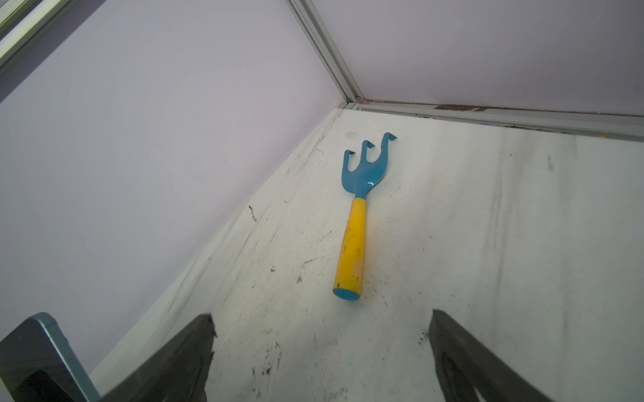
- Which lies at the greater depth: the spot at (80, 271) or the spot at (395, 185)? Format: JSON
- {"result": "spot at (80, 271)"}
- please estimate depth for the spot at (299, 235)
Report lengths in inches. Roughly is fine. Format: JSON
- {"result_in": 13}
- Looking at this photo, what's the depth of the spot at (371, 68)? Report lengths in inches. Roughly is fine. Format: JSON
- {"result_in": 17}
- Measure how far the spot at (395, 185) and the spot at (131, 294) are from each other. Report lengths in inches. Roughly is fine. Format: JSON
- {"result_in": 23}
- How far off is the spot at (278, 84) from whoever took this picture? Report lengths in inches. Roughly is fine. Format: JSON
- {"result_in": 19}
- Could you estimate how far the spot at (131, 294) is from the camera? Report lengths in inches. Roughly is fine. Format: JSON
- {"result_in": 19}
